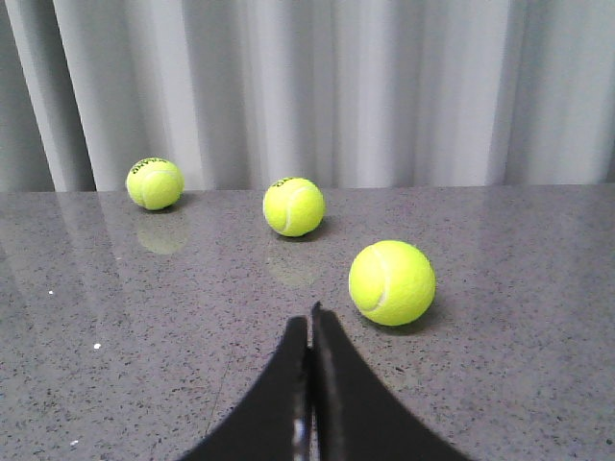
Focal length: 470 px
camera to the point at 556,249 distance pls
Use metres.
0.493m

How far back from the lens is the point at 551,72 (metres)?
0.622m

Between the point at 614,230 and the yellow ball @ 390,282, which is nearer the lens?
the yellow ball @ 390,282

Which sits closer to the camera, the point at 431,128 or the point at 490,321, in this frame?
the point at 490,321

